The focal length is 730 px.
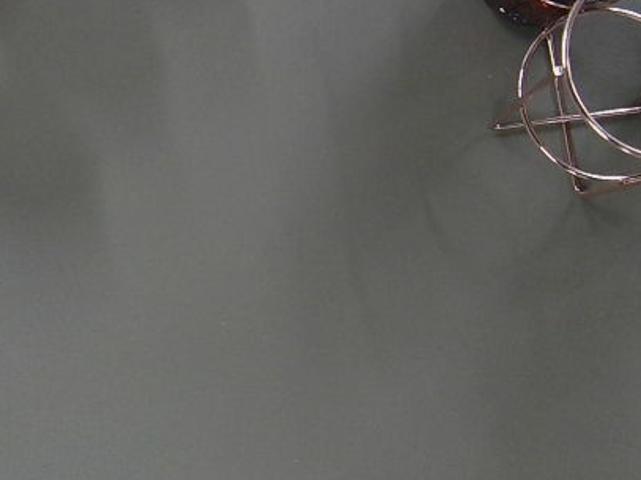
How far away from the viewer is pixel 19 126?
0.412 m

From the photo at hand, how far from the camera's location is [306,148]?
41.6 centimetres

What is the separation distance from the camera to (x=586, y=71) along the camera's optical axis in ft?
1.393

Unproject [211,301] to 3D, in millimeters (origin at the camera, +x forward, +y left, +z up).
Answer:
(409, 61, -34)

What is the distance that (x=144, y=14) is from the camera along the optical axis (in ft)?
1.373

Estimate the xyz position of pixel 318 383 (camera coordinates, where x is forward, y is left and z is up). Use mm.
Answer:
(408, 1, -78)

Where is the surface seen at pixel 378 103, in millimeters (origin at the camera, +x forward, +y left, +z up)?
(420, -33, 79)

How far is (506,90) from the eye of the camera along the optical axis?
423 mm

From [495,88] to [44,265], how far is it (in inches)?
10.84

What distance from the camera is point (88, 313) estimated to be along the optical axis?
406 mm

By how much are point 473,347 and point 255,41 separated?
212 millimetres

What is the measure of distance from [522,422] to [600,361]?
0.179 feet

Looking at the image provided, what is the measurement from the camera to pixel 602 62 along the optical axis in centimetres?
42.5

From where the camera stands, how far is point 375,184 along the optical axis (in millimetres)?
416

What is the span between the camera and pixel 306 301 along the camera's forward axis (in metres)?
0.411

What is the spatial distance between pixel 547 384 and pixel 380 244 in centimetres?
11.7

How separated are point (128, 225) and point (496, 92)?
22.4 centimetres

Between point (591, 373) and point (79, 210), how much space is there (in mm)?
298
